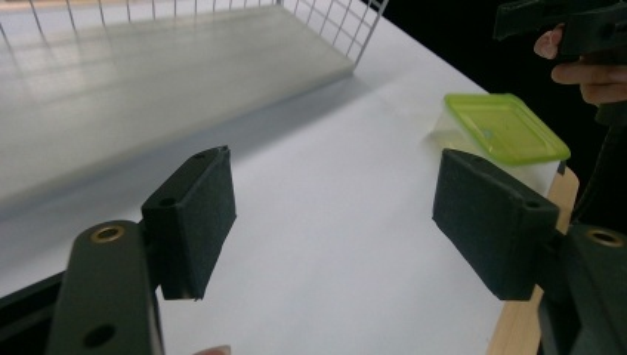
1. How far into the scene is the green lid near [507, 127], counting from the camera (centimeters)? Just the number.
37.7
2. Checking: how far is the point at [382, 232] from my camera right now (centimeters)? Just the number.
27.8
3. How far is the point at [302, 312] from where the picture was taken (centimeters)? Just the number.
21.4
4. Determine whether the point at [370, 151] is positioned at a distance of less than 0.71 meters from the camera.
yes
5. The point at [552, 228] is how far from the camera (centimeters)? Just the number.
7.3
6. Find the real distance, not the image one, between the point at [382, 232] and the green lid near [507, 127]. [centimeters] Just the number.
22.3
